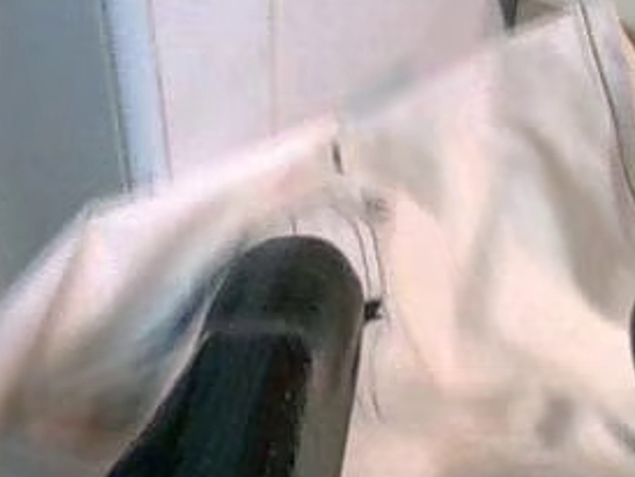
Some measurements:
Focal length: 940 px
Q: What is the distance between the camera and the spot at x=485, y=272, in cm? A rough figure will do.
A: Approx. 34 centimeters
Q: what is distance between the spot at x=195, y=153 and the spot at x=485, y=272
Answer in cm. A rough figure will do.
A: Approx. 11 centimeters
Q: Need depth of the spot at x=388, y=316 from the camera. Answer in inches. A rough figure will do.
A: Approx. 12 inches
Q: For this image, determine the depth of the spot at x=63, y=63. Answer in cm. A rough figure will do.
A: Approx. 33 centimeters
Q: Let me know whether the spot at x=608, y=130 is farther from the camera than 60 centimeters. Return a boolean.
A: False
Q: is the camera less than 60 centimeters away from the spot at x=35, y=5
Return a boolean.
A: True
